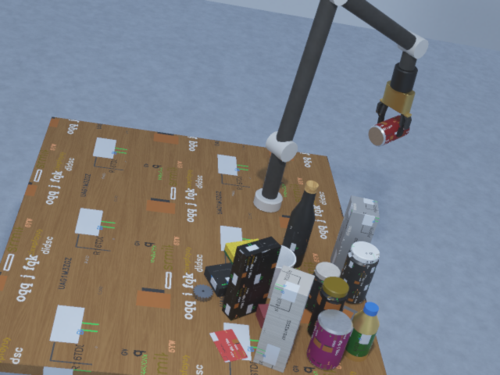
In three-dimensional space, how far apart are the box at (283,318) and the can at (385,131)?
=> That's roughly 0.89 metres.
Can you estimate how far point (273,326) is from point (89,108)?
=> I get 2.86 metres.
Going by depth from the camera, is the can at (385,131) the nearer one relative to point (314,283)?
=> No.
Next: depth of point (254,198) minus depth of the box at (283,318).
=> Point (254,198) sits 0.56 metres further back.
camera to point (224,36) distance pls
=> About 5.35 metres from the camera.
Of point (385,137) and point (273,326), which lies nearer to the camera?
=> Point (273,326) is closest.
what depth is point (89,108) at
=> Roughly 4.08 metres from the viewpoint.
